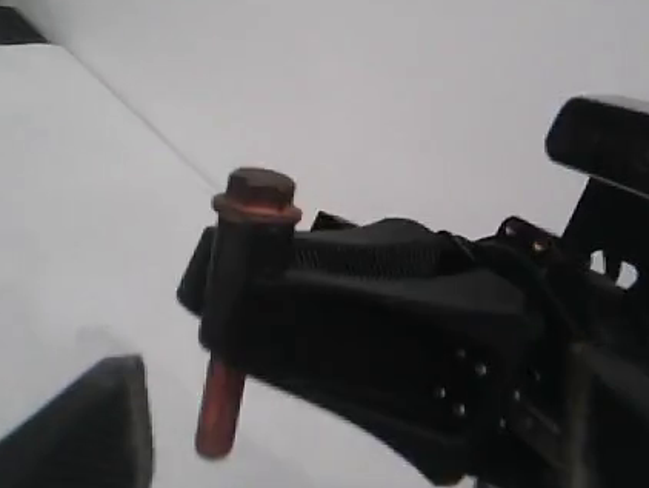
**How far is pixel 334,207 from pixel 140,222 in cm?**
17.3

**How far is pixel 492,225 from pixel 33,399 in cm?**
38.3

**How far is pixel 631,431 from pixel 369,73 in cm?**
58.0

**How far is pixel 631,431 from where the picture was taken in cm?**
9.4

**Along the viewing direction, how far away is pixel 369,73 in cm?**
64.9

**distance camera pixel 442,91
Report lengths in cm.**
62.9

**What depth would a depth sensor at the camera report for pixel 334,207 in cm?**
70.1

